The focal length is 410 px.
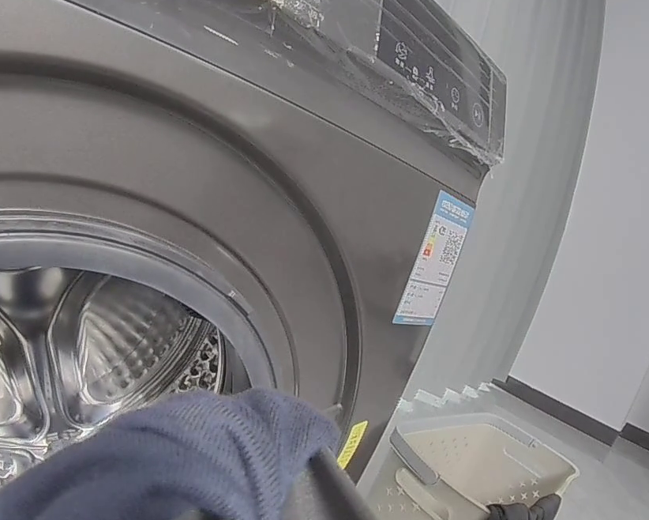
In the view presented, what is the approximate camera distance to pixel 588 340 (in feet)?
6.82

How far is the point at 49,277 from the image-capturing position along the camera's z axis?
40.2 cm

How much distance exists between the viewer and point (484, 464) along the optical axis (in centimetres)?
89.9

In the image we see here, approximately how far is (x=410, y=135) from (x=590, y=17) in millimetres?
2493

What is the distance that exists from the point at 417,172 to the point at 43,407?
0.53 meters

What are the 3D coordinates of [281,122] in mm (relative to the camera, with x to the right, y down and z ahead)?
(-21, -70, 202)

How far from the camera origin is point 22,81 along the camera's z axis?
0.13m

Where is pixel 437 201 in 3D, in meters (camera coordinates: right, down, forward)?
(0.088, -0.043, 0.315)

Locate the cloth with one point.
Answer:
(125, 509)

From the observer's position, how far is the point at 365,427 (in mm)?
360

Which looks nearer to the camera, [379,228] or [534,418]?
[379,228]

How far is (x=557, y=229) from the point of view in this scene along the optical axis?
2176mm

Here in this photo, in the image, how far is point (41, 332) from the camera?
0.42m

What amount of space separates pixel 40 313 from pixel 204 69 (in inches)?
15.70

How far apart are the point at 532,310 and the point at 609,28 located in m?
1.75

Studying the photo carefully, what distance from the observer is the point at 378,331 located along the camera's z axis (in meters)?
0.32

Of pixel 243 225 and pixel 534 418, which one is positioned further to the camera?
pixel 534 418

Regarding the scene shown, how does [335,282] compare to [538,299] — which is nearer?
[335,282]
